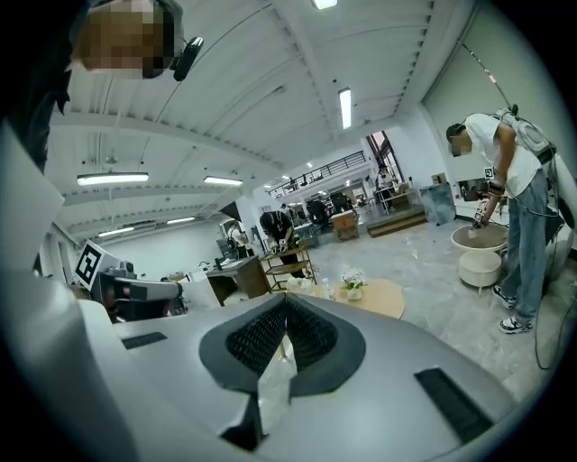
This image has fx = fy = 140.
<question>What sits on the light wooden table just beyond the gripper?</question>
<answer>a small vase of white flowers</answer>
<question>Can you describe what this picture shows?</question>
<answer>A wide-angle view past a gripper's jaws shows a large bright room with people, tables, a vase of flowers and a person wearing a backpack leaning over a round table on the right.</answer>
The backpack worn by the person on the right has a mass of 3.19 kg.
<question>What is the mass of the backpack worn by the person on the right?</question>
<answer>The backpack has a mass of 3.19 kg.</answer>
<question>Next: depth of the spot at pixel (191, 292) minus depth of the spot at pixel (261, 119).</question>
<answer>Approximately 1.9 feet.</answer>
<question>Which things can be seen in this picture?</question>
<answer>gripper, people, tables, flowers, stools, ceiling lights, backpack</answer>
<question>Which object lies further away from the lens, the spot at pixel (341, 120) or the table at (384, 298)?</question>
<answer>The spot at pixel (341, 120).</answer>
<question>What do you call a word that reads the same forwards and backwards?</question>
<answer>a palindrome</answer>
